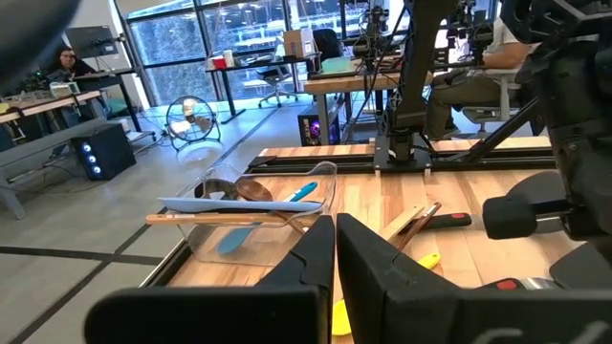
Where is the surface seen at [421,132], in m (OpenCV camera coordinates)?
(0.253, -0.096, 0.692)

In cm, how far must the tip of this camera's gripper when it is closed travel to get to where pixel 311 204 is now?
39.2

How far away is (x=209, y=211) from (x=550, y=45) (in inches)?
17.69

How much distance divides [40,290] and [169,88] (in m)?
3.917

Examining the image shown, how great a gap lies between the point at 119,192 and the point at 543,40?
334.7 cm

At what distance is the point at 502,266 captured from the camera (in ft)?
1.365

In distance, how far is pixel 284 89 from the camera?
480.8cm

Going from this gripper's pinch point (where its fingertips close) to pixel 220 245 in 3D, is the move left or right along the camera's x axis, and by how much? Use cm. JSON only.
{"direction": "left", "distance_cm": 15.8}

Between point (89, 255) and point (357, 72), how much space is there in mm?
2105

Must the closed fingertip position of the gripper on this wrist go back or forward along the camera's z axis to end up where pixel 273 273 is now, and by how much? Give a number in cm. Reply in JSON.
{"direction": "back", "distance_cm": 4.5}

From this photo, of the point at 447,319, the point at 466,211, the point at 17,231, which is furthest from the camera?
the point at 17,231

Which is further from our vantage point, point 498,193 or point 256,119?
point 256,119

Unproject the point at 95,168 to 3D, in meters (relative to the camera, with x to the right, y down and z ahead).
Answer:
(-2.236, -0.067, 3.223)

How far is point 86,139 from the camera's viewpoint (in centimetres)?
308.9

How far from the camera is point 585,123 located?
232mm

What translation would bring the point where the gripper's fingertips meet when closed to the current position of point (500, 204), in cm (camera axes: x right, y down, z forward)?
(16.6, 0.7, 17.1)

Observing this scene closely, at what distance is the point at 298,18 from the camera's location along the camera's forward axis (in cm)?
415.3

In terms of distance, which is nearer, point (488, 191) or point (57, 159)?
point (488, 191)

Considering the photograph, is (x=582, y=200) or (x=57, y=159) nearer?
(x=582, y=200)

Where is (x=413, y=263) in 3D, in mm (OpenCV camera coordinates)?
(24, 20, 69)

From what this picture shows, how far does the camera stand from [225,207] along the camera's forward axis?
48.0 centimetres

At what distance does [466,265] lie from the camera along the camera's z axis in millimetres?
427

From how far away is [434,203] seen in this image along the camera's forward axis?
52.6 cm

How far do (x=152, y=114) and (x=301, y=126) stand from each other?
3391 mm

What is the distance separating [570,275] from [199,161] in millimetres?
3354

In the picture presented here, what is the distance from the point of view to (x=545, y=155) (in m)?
0.654

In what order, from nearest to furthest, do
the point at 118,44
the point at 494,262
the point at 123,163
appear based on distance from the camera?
1. the point at 494,262
2. the point at 123,163
3. the point at 118,44
